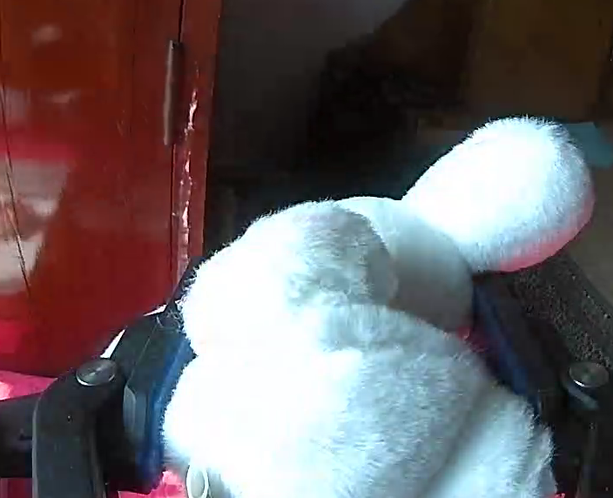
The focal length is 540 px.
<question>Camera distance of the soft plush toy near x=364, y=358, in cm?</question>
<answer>8.1 centimetres</answer>
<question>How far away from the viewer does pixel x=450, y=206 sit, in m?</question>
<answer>0.120 metres</answer>
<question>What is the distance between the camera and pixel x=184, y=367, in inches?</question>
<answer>3.9 inches</answer>
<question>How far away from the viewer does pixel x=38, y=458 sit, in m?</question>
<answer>0.067 metres</answer>
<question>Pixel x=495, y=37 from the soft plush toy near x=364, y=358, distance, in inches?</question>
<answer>70.7 inches</answer>
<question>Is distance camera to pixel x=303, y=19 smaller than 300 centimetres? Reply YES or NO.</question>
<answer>YES</answer>
